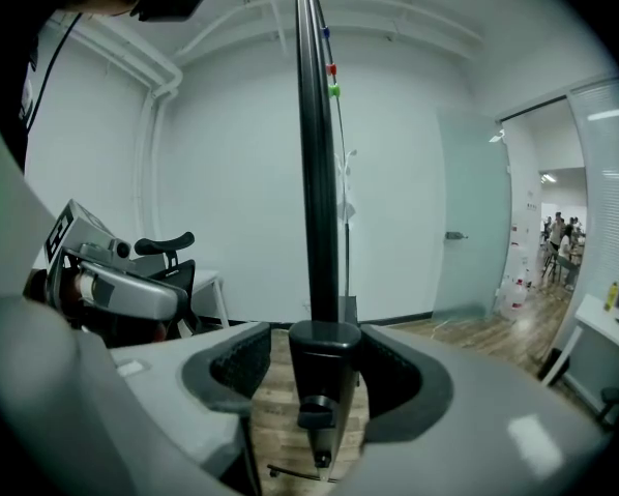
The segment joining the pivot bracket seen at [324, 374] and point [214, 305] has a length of 1531 millimeters.
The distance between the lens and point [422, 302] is 1158 millimeters.
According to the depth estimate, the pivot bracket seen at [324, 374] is 76 millimeters from the camera.
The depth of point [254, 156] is 1041 millimeters.
